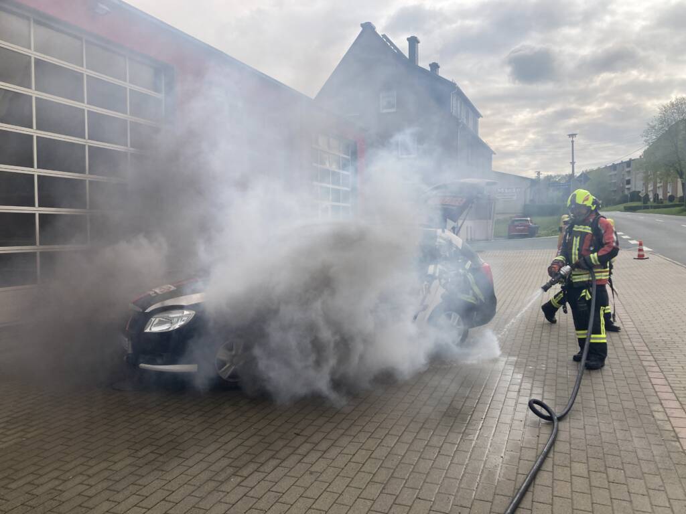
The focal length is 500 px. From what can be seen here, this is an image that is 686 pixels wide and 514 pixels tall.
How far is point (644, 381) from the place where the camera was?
4.76m

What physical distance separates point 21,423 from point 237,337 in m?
1.82

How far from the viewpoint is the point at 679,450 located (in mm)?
3332

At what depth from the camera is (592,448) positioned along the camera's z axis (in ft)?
11.2

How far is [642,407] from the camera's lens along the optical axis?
4.11 m

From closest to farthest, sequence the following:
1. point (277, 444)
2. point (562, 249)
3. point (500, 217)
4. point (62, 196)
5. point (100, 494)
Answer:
point (100, 494)
point (277, 444)
point (562, 249)
point (62, 196)
point (500, 217)

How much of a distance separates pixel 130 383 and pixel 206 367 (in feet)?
3.19

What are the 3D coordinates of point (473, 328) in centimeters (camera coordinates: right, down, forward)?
(188, 103, 724)

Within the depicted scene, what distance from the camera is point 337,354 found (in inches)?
184

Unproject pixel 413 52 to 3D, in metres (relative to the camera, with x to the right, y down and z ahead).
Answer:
(3.48, -10.09, 24.88)

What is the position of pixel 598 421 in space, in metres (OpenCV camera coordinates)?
(1.95, 1.26, 3.85)

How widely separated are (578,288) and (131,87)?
7081mm

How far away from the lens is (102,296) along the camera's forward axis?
5.99 m

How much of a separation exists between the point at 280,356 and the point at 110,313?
254 centimetres

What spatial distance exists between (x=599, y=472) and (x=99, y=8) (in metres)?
8.09

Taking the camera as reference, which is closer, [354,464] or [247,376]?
[354,464]

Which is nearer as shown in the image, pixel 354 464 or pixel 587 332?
pixel 354 464

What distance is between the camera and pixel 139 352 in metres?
4.57

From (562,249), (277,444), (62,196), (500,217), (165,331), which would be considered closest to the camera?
(277,444)

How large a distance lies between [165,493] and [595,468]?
8.52 feet

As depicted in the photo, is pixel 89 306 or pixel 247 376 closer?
pixel 247 376

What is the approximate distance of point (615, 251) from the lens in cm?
533

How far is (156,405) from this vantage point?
14.4ft
